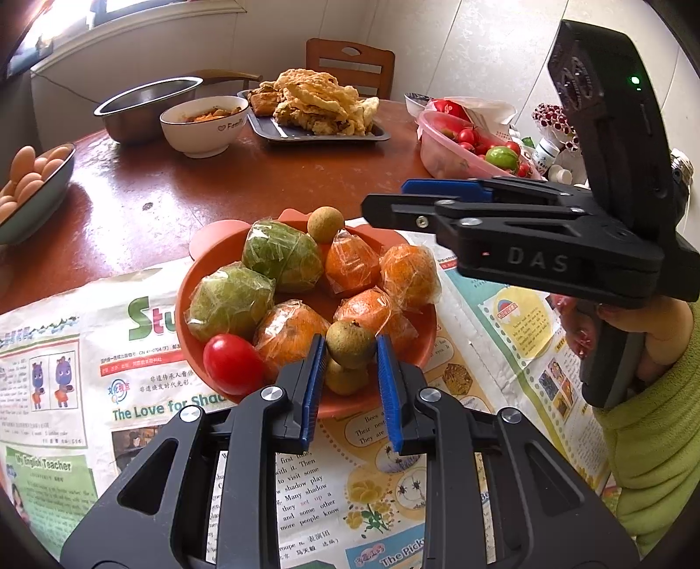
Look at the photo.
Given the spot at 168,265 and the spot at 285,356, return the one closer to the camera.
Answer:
The spot at 285,356.
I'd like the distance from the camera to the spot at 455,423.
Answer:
6.5 centimeters.
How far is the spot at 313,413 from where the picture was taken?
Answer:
8.0 centimeters.
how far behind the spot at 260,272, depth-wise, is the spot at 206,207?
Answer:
7.1 centimeters.
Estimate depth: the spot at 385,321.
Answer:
13.8 centimeters.
